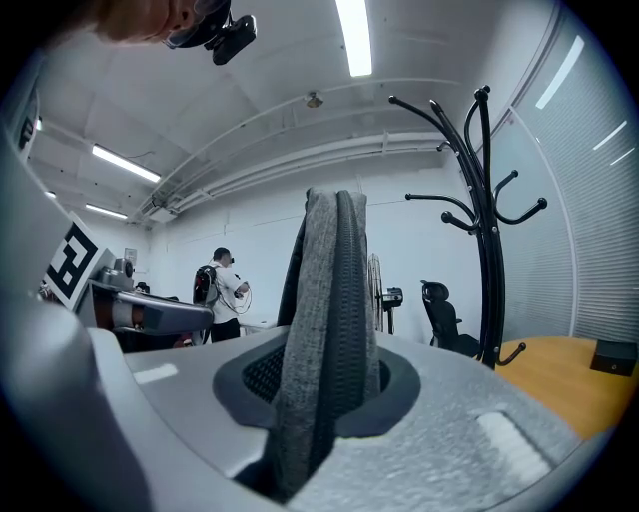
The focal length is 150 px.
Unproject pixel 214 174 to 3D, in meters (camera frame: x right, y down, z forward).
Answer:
(-1.877, -1.363, 2.189)

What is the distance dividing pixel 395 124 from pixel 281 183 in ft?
6.370

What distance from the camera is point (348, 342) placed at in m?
0.064

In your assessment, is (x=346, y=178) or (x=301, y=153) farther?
(x=346, y=178)

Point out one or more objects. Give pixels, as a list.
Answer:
- coat rack (484, 231)

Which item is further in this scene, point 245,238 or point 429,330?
point 245,238

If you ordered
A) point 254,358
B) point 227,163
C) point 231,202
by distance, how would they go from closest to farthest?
point 254,358, point 227,163, point 231,202

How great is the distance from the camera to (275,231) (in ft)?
6.947

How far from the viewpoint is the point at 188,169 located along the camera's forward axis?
6.607 feet

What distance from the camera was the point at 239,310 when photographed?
64.64 inches

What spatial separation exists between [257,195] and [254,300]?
5.418 feet

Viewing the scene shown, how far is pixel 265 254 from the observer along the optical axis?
6.882ft

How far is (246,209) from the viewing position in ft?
7.520

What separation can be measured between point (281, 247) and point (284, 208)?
1.917ft

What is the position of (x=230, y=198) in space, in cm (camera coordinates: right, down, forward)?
(-161.7, -95.0, 240.9)

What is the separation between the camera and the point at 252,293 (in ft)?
6.729

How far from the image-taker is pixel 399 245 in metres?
1.711

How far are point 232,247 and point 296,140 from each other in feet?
6.300
